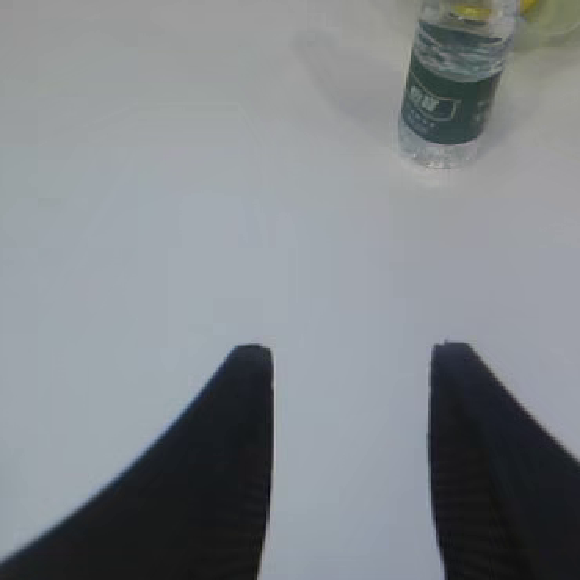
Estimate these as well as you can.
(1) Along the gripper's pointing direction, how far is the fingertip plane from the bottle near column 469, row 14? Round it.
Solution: 0.34 m
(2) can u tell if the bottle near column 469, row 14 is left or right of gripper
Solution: Right
